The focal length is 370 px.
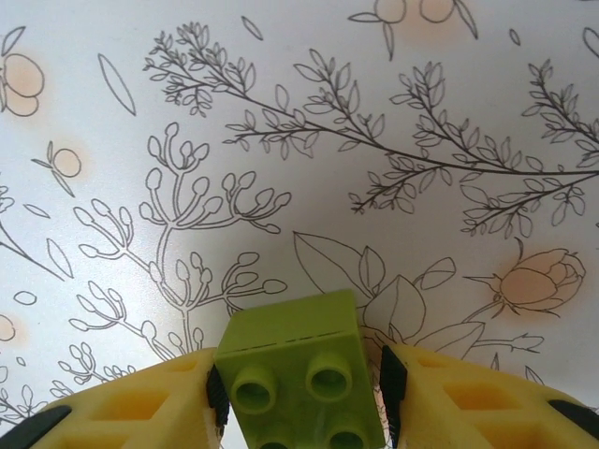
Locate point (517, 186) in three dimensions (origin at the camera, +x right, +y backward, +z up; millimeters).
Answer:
(48, -81, 8)

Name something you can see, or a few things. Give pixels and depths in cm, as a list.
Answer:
- lime brick (295, 341): 7.6 cm

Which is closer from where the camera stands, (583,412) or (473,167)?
(583,412)

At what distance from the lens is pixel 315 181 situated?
0.084 meters

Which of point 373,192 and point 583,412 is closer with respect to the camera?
point 583,412

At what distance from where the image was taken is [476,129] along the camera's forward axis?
7.8 centimetres

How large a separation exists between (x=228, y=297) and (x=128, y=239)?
0.029 m

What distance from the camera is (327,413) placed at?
0.257 feet

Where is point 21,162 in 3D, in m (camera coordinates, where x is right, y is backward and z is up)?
(-0.068, -0.087, 0.015)

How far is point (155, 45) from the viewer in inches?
3.06

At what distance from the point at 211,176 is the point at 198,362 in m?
0.042

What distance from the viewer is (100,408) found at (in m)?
0.064

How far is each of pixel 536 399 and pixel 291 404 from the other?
1.84 inches

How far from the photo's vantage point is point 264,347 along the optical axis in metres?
0.076

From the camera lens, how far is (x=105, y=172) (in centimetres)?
8.7

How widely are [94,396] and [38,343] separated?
0.051m

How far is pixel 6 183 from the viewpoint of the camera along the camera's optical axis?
8.9 centimetres
